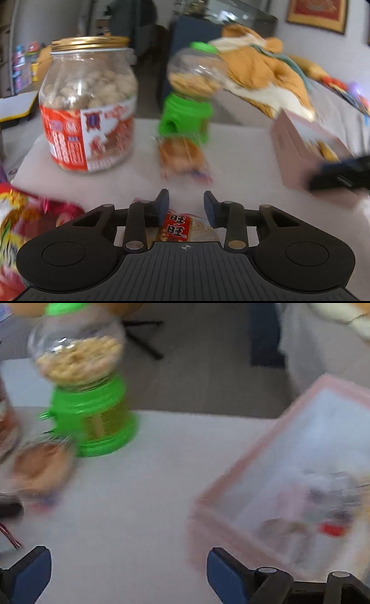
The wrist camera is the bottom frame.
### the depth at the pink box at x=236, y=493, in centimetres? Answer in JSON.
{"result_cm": 22.4}

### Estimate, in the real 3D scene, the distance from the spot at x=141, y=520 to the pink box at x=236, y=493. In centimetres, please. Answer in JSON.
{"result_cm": 8.3}

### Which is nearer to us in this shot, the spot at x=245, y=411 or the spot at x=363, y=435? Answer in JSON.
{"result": "spot at x=363, y=435"}

